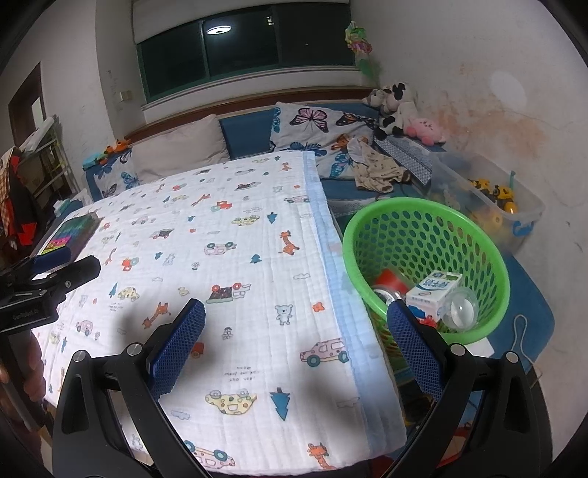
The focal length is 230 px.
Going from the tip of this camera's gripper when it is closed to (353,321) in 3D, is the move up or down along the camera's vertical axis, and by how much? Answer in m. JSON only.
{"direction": "down", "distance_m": 0.052}

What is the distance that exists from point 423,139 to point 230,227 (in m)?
1.073

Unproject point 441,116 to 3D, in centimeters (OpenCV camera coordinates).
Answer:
(76.1, -63.0, 87.4)

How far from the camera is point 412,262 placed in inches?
16.93

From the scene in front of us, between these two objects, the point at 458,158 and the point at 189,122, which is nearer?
the point at 458,158

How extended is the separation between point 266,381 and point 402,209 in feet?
1.123

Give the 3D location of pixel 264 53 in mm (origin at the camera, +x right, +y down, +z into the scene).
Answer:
(-282, -1665, 1545)

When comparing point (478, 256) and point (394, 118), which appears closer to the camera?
point (478, 256)

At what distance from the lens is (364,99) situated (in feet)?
3.991

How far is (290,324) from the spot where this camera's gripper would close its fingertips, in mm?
116

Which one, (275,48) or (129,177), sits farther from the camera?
(275,48)

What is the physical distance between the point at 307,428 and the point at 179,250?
319mm

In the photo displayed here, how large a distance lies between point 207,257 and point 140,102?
2.216m

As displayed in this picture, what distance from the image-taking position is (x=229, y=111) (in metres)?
1.388

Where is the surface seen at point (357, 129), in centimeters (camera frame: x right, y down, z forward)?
(35.1, -61.5, 115.9)

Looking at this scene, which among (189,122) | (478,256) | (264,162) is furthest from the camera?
(189,122)

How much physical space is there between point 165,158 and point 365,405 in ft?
4.511

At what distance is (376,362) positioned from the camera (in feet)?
0.598

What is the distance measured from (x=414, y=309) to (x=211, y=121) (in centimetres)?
130.0

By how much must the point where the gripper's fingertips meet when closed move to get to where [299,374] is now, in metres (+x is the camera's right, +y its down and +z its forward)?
(0.003, 0.093, 0.057)

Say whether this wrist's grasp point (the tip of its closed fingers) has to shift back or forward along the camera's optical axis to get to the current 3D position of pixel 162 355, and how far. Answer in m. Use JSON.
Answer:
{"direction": "back", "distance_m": 0.065}

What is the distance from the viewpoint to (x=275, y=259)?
0.309 m

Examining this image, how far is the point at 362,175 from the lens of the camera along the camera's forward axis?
41.02 inches

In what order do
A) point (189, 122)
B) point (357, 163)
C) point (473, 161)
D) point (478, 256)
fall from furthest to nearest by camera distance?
point (189, 122)
point (357, 163)
point (473, 161)
point (478, 256)

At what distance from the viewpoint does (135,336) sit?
21.9cm

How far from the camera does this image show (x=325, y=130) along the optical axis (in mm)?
1148

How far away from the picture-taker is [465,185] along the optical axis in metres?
0.538
